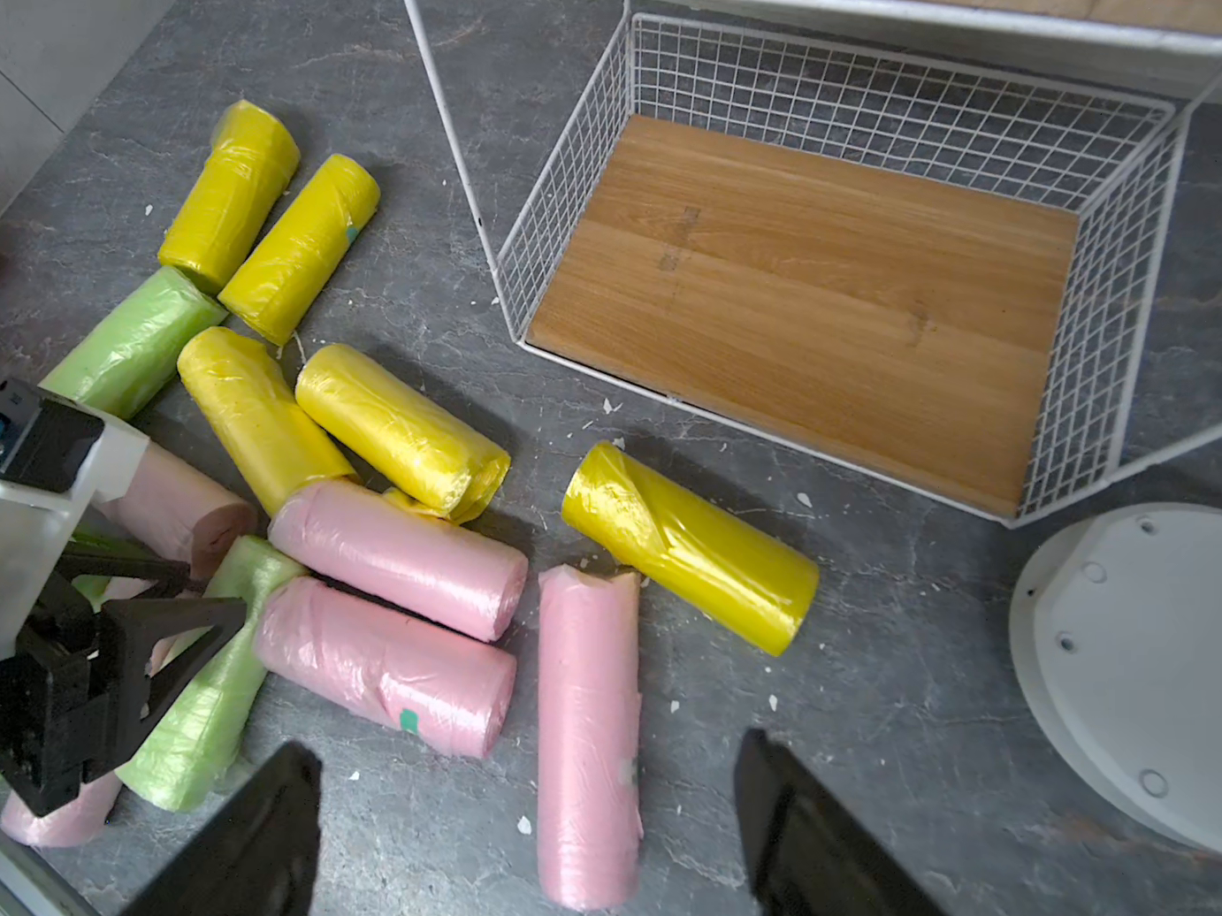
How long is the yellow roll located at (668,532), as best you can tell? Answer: Around 12.8 cm.
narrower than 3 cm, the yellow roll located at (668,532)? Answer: No.
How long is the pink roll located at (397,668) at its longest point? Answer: Around 13.8 cm.
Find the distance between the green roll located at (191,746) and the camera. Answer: Around 30.7 cm.
